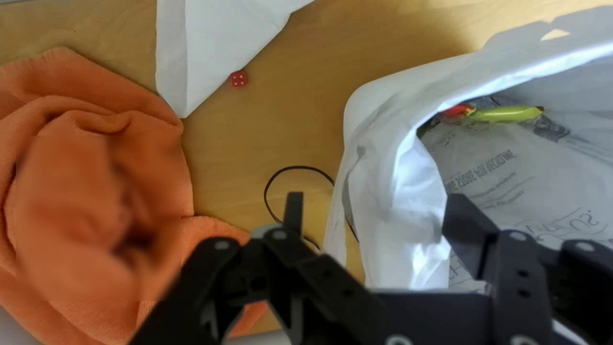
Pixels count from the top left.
From where this photo was taken, how far away is the spot at pixel (448, 136)? Answer: 42.9 cm
Distance between the red die seen at (239, 78) and the worktop seen at (288, 120) please Answer: 7.4 cm
Length of the straight line joining the spot at pixel (448, 136) and the spot at pixel (186, 177)? Answer: 32.1 cm
how far away is the worktop seen at (288, 120) from the camera in this shot Answer: 42.6 cm
Depth estimate for the red die seen at (239, 78), please. Answer: 39.6 cm
What distance is the spot at pixel (186, 177) from the camera at? Answer: 41.9 cm
Between the spot at pixel (223, 66) and the spot at pixel (477, 297), what's closest to the camera? Answer: the spot at pixel (477, 297)
the depth at the spot at pixel (402, 284)? Answer: 15.6 cm
